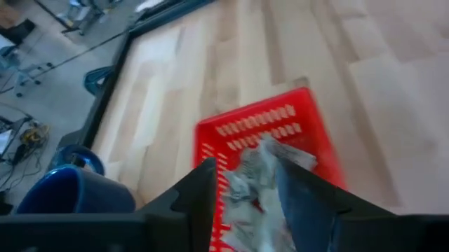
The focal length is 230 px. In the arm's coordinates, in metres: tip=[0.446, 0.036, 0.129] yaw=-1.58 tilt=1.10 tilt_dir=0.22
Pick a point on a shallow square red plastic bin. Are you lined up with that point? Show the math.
Shallow square red plastic bin: pixel (284, 115)
Where the gripper would land if lowered vertically: (295, 230)
Offset right in the image ~ 0.015 m, ignoring height (the point only appears left of the landing spot because of the viewpoint)
Offset up in the image ~ 0.087 m
Image right, in the arm's axes = (cos(yaw), sin(yaw)) = (cos(-1.58), sin(-1.58)) = (-0.009, -1.000)
Image up, in the arm's axes = (-sin(yaw), cos(yaw)) = (1.000, -0.009)
Move = offset right * image right + offset up * image up = 0.015 * (-0.009, -1.000) + 0.087 * (1.000, -0.009) = (0.087, -0.016) m
Target = tip + move = (0.446, 0.036) + (0.087, -0.016) = (0.533, 0.020) m
Length of the move = sqrt(0.087**2 + (-0.016)**2) = 0.088 m
Lined up (within 0.02 m)? 0.088 >= 0.02, so no
